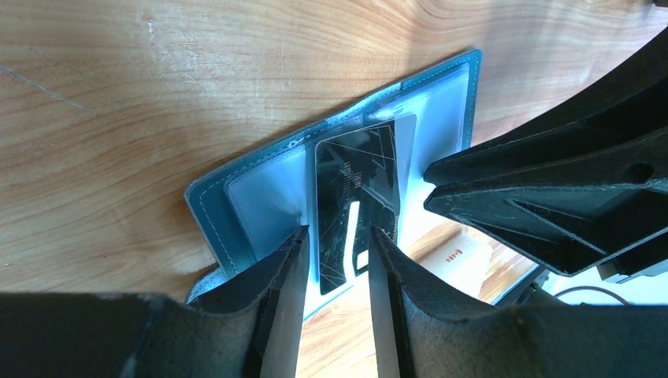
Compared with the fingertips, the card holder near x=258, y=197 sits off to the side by 2.9 cm left.
